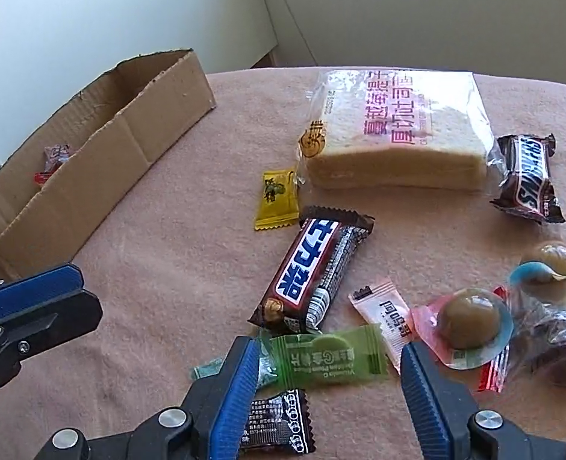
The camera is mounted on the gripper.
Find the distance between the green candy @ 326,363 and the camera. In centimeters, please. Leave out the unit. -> 14.5
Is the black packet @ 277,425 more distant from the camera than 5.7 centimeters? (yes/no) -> Yes.
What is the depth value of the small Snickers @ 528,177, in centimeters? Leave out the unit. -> 16.4
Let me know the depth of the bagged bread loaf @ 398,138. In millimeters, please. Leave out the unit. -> 191
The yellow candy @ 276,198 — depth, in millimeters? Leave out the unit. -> 225
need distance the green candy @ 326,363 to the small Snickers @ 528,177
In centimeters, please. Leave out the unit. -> 14.1
